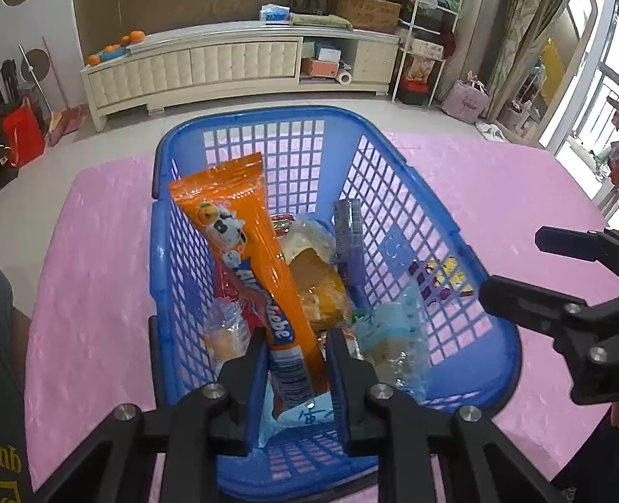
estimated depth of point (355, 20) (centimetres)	116
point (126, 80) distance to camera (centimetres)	98
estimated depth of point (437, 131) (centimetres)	139
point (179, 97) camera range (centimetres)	119
